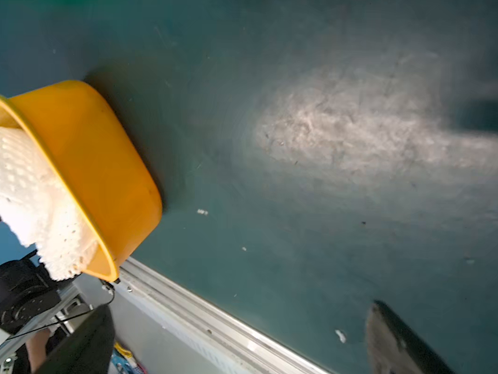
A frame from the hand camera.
1. Robot, how far are your fingertips from the yellow tray @ (x=94, y=167) (metres)? A rough figure will do.
The fingertips are 0.18 meters from the yellow tray @ (x=94, y=167).
